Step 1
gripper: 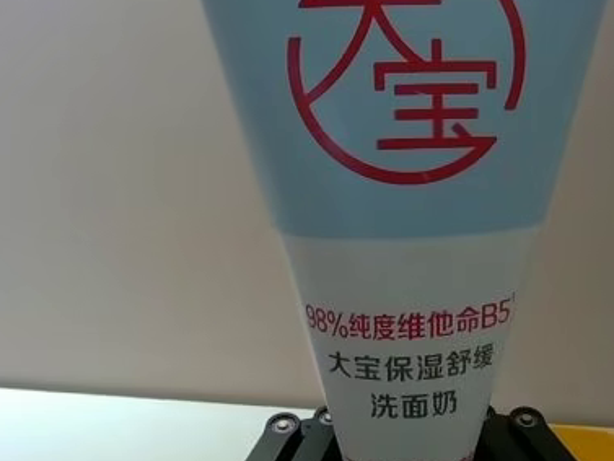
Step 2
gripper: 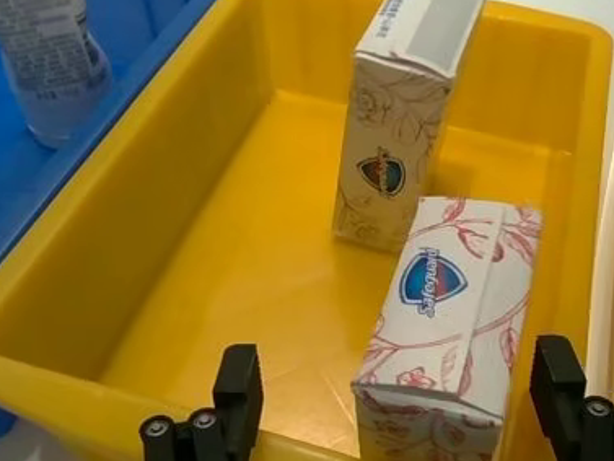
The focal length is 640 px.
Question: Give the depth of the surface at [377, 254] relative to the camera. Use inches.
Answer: 11.3

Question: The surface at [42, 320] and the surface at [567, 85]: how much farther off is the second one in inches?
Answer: 3.4

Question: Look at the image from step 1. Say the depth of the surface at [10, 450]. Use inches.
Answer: 21.2

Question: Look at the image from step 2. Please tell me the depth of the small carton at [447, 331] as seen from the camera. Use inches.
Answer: 5.5

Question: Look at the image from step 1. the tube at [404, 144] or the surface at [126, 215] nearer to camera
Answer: tube at [404, 144]

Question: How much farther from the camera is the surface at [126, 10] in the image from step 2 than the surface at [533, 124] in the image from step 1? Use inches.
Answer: 10.3

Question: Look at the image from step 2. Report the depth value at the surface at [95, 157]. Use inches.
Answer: 9.3

